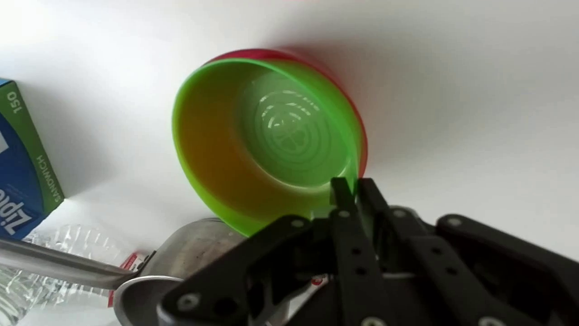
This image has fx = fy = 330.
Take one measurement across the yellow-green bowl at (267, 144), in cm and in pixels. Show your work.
True size ≈ 11.8 cm
Opposite edges: (179, 160), (357, 111)
Apparent size = √((357 − 179)² + (160 − 111)²) = 185 px
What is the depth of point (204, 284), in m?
0.091
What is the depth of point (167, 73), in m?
0.238
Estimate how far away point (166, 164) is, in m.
0.288
